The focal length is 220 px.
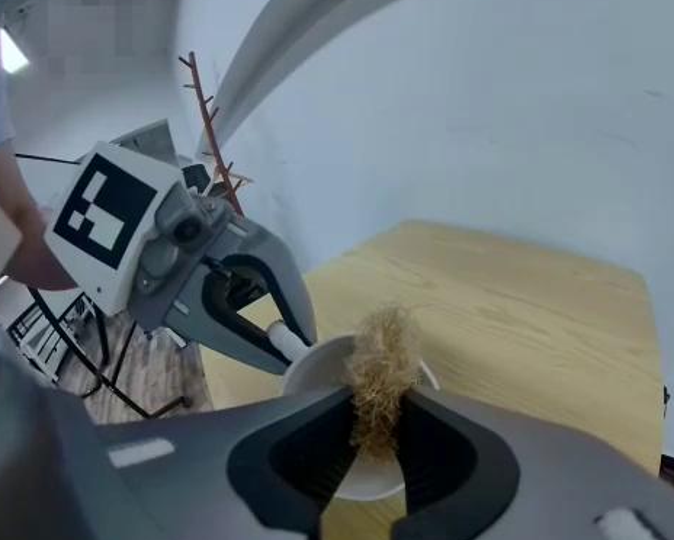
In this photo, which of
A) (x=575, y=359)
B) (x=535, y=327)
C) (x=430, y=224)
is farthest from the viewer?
(x=430, y=224)

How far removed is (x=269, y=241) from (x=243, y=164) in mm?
1648

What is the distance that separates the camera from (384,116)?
496 millimetres

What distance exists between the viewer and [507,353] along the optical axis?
0.619 feet

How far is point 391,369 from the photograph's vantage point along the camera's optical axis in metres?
0.089

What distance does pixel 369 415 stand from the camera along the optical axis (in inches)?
3.34

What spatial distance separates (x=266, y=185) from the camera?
1317mm

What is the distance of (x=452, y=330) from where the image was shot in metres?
0.244

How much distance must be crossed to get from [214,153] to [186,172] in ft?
0.603

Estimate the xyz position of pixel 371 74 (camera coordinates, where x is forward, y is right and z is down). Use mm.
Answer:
(451, 65, -502)

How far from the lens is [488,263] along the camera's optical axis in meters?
0.335

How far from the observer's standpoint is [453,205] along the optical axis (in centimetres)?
47.5

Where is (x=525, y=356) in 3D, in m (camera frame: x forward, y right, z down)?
(0.177, 0.204, 0.097)

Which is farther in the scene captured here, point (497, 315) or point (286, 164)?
point (286, 164)

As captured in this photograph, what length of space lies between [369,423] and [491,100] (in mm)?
518

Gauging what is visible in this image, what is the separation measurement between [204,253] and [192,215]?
0.028 m

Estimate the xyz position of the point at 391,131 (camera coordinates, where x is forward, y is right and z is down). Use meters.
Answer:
(0.505, 0.130, -0.364)

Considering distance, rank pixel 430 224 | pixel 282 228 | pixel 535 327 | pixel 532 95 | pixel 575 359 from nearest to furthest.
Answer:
pixel 575 359
pixel 535 327
pixel 532 95
pixel 430 224
pixel 282 228

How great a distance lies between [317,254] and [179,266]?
1.104 meters

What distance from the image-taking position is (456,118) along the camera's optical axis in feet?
1.189

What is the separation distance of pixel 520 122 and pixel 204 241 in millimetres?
505

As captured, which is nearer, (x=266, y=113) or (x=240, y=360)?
(x=240, y=360)

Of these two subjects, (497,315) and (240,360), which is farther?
(497,315)
